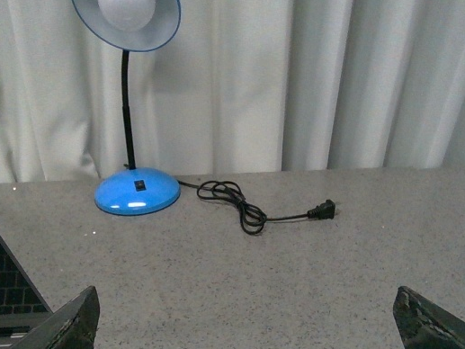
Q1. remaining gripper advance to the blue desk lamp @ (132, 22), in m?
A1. Roughly 0.349 metres

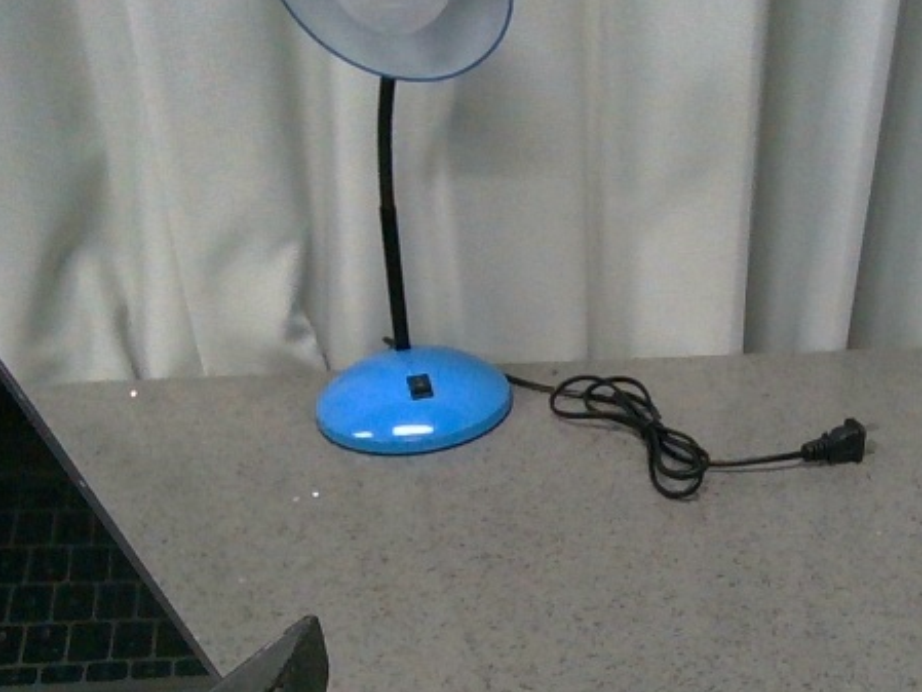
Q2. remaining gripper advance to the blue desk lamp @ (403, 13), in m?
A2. Roughly 0.349 metres

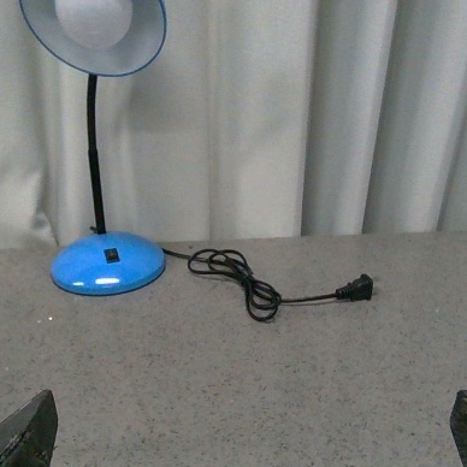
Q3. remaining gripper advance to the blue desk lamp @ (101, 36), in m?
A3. Roughly 0.349 metres

